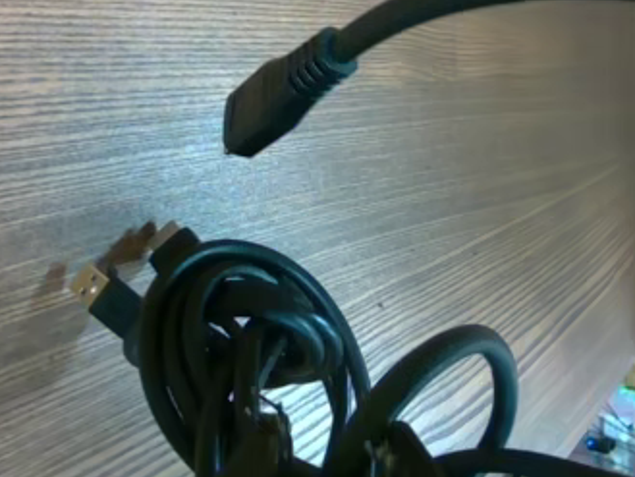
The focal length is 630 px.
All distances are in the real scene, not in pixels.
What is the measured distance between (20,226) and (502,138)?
37.5cm

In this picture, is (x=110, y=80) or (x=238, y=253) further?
(x=110, y=80)

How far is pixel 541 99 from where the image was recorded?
21.24 inches

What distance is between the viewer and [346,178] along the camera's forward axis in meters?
0.348

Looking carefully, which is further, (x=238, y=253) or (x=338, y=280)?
(x=338, y=280)

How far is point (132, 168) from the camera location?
25.0 centimetres

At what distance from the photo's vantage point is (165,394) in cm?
18.5

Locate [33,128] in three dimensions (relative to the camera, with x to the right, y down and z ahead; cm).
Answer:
(-9.8, -3.8, 22.0)

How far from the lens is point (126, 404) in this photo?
0.834ft

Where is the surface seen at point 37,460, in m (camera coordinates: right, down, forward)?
(-0.100, 0.080, 0.229)

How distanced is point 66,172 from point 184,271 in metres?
0.073

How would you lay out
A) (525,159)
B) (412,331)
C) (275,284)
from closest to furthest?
(275,284), (412,331), (525,159)

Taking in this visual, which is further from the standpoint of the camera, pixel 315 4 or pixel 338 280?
pixel 338 280

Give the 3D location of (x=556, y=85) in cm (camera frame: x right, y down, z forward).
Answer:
(22.0, -14.0, 56.4)

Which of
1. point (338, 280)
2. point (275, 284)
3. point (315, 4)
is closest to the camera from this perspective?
point (275, 284)

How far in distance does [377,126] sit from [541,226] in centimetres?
25.7

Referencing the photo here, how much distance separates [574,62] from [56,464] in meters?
0.558

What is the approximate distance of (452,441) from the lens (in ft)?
1.499

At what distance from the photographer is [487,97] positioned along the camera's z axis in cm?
46.6

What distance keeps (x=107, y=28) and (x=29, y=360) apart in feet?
0.410

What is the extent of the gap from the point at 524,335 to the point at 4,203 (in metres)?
0.443

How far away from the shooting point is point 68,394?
23.6 cm

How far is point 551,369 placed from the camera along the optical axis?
0.596 meters
